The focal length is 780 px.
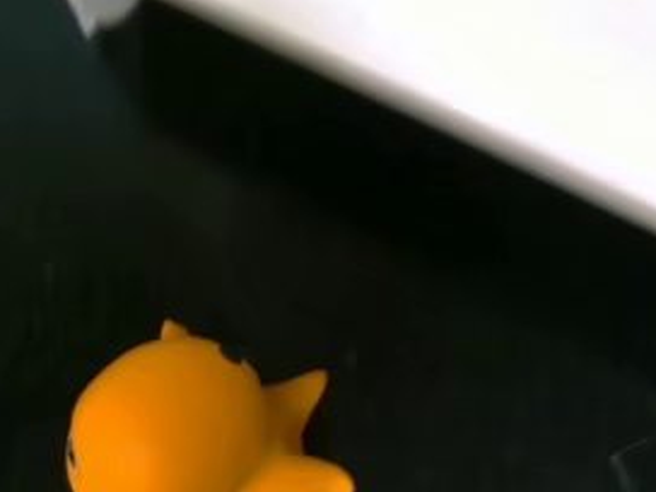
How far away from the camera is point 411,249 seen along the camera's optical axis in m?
0.387

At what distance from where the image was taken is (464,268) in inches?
14.99

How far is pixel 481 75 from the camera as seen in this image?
0.313m

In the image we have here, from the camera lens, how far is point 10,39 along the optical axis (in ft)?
1.512

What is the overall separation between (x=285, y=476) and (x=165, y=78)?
0.238 m

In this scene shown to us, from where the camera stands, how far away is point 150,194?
0.410 m

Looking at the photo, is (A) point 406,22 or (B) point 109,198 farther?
(B) point 109,198

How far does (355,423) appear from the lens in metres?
0.353

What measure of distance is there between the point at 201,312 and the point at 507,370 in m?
0.148

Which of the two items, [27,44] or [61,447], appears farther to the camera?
[27,44]

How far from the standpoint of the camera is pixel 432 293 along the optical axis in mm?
377

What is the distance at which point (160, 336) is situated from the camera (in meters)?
0.372

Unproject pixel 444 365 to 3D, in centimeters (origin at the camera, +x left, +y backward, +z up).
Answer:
(-5.3, -36.1, -5.6)

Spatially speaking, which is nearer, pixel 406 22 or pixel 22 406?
pixel 406 22

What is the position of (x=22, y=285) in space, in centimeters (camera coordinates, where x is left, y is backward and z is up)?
(15.7, -39.2, -2.0)

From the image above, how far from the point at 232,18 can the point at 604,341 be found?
220 millimetres

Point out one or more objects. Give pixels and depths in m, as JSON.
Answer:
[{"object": "orange toy animal", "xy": [191, 444], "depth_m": 0.247}]
